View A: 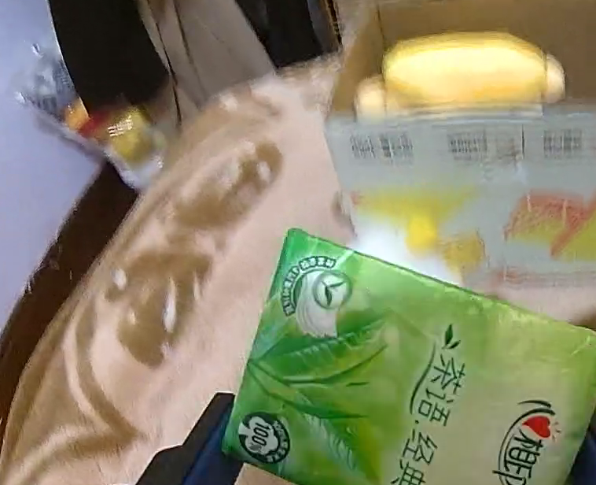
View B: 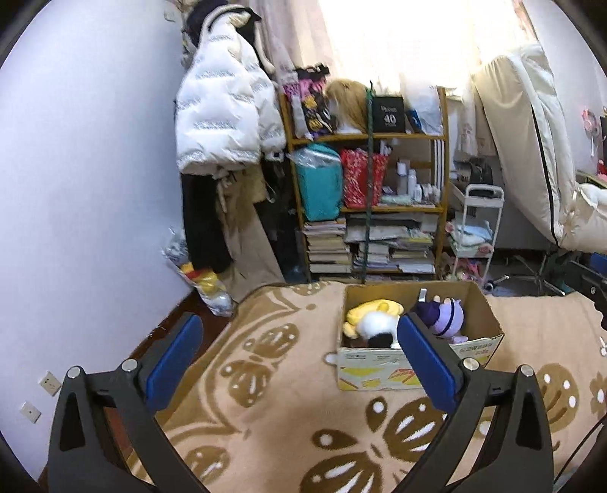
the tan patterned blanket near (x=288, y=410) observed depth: 291 mm
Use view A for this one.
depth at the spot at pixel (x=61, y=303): 1091 mm
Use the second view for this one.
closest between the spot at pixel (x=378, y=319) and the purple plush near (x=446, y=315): The spot at pixel (x=378, y=319)
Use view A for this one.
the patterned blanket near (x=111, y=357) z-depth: 324 mm
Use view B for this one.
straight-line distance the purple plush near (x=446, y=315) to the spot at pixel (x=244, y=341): 394 mm
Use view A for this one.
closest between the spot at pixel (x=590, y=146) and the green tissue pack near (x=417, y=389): The green tissue pack near (x=417, y=389)
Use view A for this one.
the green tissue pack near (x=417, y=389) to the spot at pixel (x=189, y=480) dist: 46 mm
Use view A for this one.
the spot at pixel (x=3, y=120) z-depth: 908 mm
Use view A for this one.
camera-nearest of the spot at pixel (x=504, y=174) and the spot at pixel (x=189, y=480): The spot at pixel (x=189, y=480)
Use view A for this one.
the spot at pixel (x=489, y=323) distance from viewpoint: 85 mm
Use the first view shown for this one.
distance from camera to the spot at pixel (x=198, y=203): 399 mm
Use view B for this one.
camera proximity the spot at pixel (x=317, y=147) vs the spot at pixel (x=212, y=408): The spot at pixel (x=212, y=408)
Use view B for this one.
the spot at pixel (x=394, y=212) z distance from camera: 1022 mm
